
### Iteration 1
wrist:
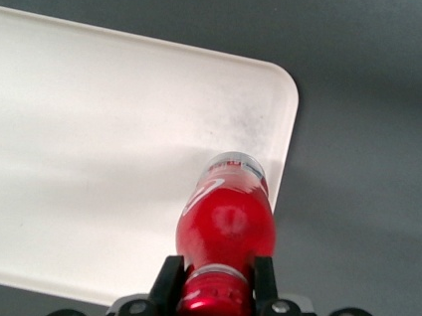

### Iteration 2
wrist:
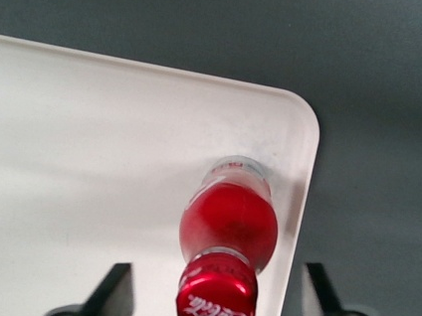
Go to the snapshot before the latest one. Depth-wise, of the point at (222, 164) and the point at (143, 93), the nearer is the point at (222, 164).
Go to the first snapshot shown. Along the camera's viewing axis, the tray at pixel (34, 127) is 0.382 m out.
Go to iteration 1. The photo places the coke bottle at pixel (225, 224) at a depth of 0.173 m.
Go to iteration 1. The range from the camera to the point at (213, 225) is 0.172 m.
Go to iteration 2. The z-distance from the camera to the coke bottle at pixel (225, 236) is 0.165 m.
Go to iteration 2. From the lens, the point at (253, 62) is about 0.295 m away.
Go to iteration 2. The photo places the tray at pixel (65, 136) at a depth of 0.314 m.
